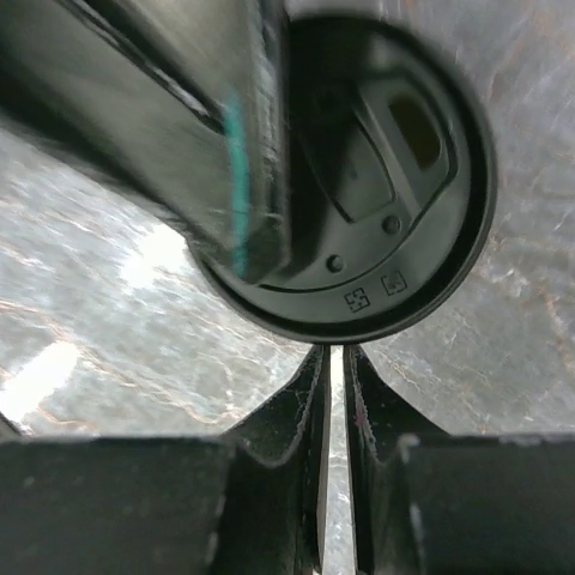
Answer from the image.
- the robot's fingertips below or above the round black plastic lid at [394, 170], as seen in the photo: Below
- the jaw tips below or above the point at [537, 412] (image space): Above
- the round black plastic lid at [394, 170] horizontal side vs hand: Right
